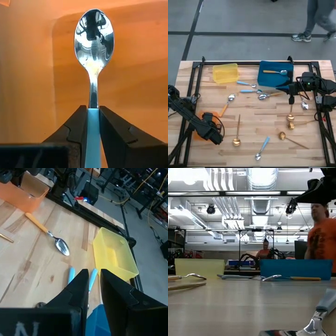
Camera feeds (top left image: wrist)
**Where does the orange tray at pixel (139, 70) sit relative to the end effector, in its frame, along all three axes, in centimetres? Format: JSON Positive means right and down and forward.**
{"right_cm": 4.0, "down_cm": -2.4, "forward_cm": 2.6}

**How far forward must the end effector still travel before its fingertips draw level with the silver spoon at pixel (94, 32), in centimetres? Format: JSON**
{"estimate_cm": 0.9}

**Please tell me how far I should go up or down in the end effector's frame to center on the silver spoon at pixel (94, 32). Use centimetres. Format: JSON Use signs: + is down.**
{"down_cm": -5.4}

